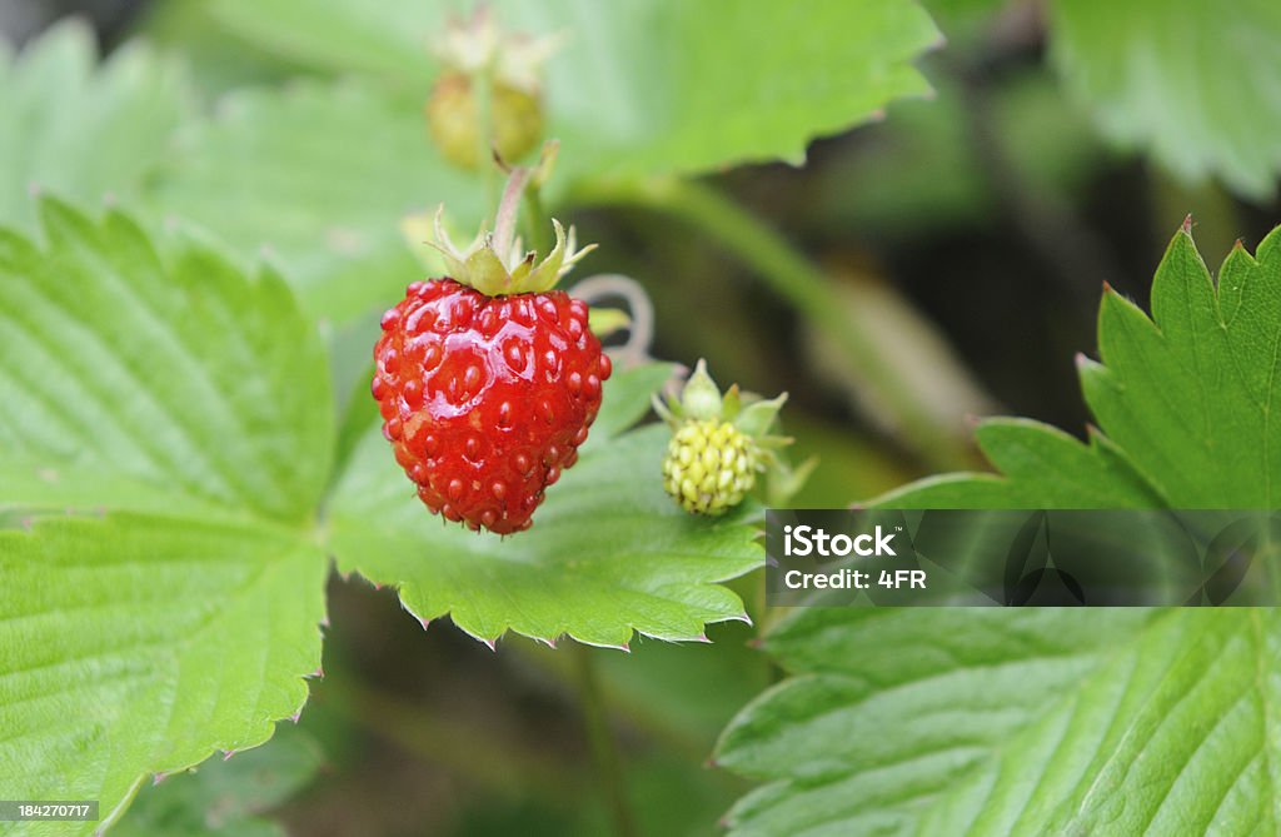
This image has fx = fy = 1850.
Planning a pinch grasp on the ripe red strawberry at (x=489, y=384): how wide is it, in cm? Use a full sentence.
The estimated width of the ripe red strawberry at (x=489, y=384) is 1.2 cm.
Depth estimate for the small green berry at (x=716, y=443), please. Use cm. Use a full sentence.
The distance from the camera to the small green berry at (x=716, y=443) comes out to 10.5 cm.
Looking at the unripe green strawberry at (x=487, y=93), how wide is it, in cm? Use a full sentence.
In reality, the unripe green strawberry at (x=487, y=93) is 0.8 cm wide.
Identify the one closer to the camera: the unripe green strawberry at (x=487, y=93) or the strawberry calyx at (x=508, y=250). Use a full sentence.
The unripe green strawberry at (x=487, y=93) and the strawberry calyx at (x=508, y=250) differ in depth, and the closer of them is the strawberry calyx.
